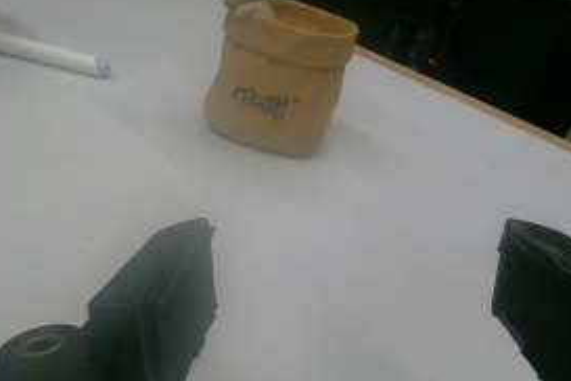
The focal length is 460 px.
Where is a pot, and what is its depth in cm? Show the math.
Location: (281, 74)
Endpoints: (222, 53), (339, 92)
Apparent size = √((339 − 222)² + (92 − 53)²) = 123 px
True size ≈ 7.1 cm
Depth = focal length × true size ÷ apparent size = 460 × 7.1 ÷ 123 = 26.6 cm
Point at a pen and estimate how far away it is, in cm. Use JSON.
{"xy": [13, 47], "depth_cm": 30.8}
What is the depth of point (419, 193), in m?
0.289
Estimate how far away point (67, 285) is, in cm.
17.1
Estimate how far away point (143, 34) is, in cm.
40.3
